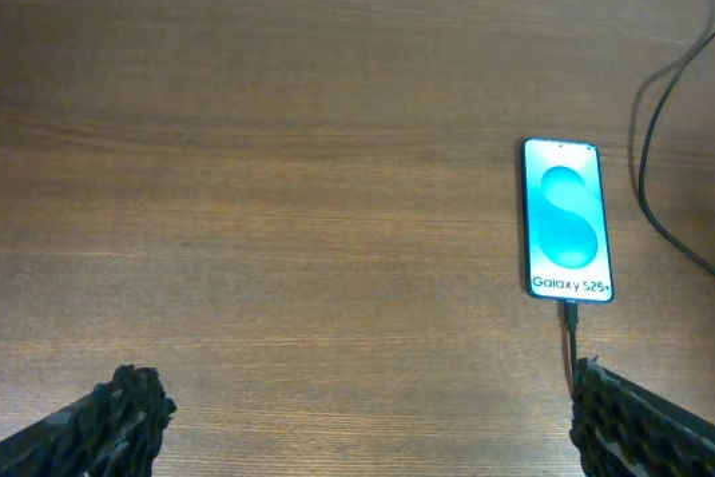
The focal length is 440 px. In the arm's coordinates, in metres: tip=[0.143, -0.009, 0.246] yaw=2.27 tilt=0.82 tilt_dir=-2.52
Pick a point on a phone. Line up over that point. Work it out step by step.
Phone: at (568, 265)
Spot straight below the gripper: (343, 396)
Gap right in the image ~ 0.193 m
Gap up in the image ~ 0.110 m
Image right, in the arm's axes = (cos(yaw), sin(yaw)) = (cos(2.27), sin(2.27)) = (-0.644, 0.765)
Image up, in the arm's axes = (-sin(yaw), cos(yaw)) = (-0.765, -0.644)
Move = gap right * image right + gap up * image up = 0.193 * (-0.644, 0.765) + 0.110 * (-0.765, -0.644) = (-0.208, 0.077) m
New position = tip + move = (0.143, -0.009) + (-0.208, 0.077) = (-0.065, 0.068) m
Distance to move = sqrt((-0.208)**2 + 0.077**2) = 0.222 m
Lined up before moving (within 0.02 m)? 0.222 >= 0.02, so no
